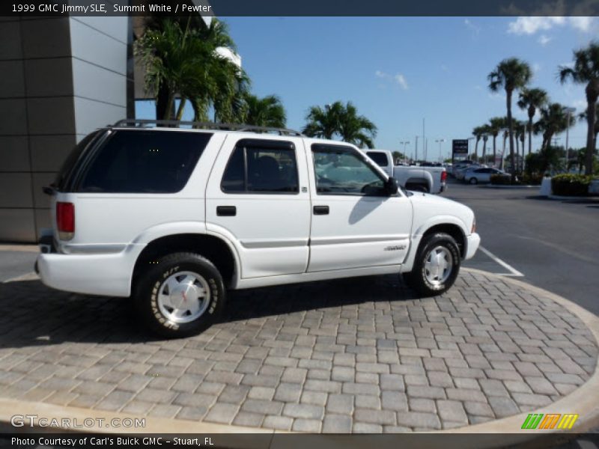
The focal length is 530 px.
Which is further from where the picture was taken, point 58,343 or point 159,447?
point 58,343

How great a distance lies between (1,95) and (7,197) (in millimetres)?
1779

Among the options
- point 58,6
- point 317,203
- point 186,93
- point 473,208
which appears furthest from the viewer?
point 473,208

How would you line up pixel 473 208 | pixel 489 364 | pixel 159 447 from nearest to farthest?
1. pixel 159 447
2. pixel 489 364
3. pixel 473 208

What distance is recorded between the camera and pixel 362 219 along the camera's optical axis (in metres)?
5.61

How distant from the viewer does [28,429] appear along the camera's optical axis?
3.37 m

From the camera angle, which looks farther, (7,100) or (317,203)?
(7,100)

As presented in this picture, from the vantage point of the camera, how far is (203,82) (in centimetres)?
1145

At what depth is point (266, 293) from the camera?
6.50 metres

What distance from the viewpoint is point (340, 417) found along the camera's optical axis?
11.5 feet

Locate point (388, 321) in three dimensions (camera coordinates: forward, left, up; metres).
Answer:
(5.47, -0.93, -1.01)

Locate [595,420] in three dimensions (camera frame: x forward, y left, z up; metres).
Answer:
(3.59, -2.02, -1.34)

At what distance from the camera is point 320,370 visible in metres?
4.25

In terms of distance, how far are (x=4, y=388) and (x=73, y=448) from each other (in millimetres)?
977

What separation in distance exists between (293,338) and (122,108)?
720 centimetres

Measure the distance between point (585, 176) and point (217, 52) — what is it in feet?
73.4

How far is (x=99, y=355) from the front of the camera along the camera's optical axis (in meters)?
4.44

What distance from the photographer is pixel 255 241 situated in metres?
5.02

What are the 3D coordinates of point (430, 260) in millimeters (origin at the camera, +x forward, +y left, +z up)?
(6234, -1550, -431)

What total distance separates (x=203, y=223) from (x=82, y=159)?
3.79 feet

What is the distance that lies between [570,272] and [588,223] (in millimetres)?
7949

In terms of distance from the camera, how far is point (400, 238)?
592 cm

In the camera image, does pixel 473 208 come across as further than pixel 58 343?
Yes
